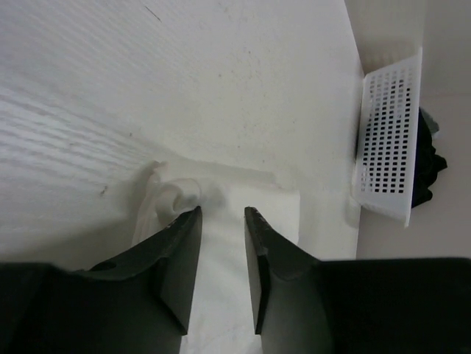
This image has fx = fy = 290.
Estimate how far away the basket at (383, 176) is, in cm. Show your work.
Actual span ≈ 10.5 cm
Edges: (359, 132), (415, 137)
Span in pixels = √((415 - 359)² + (137 - 132)²) = 56 px
Distance from the camera = focal length × actual span / span in pixels = 290 × 10.5 / 56 = 54.4 cm
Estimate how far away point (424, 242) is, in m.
0.682
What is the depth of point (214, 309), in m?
0.194
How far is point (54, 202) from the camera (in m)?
0.104
